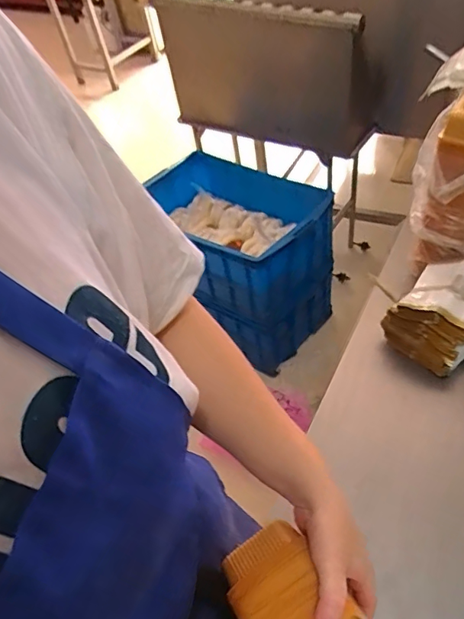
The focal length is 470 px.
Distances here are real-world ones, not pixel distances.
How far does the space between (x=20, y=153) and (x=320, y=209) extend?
1.44 metres

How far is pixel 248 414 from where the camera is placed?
39.9 cm

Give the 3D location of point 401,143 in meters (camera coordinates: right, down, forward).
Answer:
(0.909, -0.819, 2.682)

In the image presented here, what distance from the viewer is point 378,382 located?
2.457 feet

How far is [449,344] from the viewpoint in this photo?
65.1cm

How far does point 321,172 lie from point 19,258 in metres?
1.77

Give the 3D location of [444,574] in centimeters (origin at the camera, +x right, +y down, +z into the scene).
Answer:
(27.3, 33.9, 51.8)

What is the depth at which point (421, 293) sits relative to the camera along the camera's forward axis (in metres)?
0.72

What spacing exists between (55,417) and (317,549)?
0.25 m

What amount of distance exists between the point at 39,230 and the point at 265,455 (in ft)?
0.81

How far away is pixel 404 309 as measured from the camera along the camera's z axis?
695 mm

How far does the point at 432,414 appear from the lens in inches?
26.52

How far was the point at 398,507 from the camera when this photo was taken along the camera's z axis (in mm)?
600

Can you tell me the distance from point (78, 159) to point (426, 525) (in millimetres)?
570

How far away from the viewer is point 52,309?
0.22m

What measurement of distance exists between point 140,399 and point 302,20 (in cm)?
174.8

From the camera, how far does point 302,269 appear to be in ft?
5.39

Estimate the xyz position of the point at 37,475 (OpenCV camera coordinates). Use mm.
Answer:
(-78, 69, 195)
